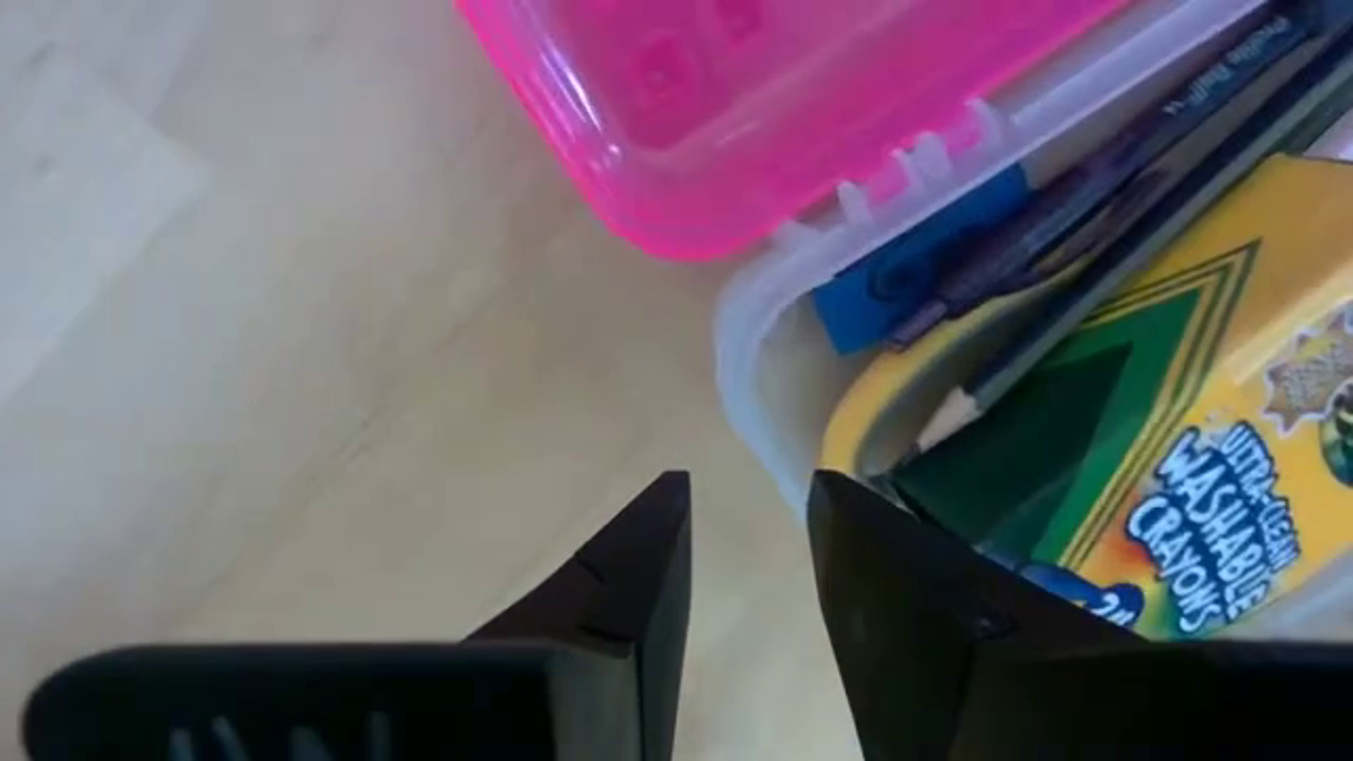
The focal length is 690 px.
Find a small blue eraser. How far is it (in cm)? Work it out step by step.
Location: (910, 275)
Edge pixels: (825, 329), (1024, 204)
Apparent size = √((1024 − 825)² + (329 − 204)²) = 235 px
Actual size ≈ 4.7 cm
Depth = focal length × actual size ÷ apparent size = 690 × 4.7 ÷ 235 = 13.8 cm
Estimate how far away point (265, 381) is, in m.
0.129
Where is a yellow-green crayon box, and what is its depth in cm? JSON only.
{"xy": [1142, 497], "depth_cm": 11.7}
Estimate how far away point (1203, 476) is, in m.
0.118
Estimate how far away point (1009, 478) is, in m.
0.122
